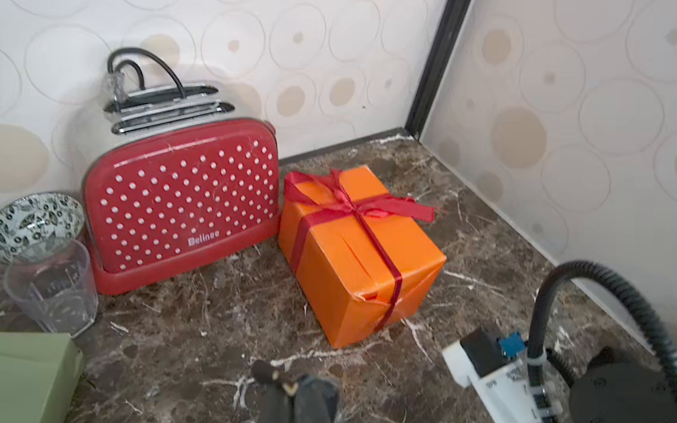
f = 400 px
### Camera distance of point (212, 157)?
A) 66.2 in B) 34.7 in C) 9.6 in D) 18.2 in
D)

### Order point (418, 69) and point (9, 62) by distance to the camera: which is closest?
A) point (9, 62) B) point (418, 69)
A)

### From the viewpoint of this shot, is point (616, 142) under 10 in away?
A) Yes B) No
B)

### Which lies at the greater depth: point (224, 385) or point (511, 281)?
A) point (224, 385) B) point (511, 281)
B)

